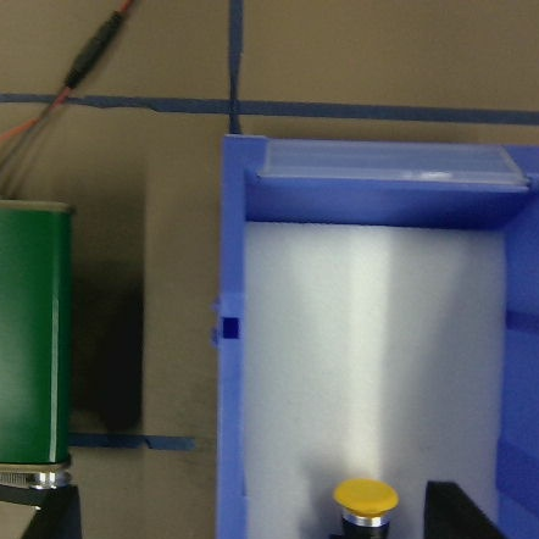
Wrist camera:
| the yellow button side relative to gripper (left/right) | Right |
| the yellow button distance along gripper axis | 18.7 cm |
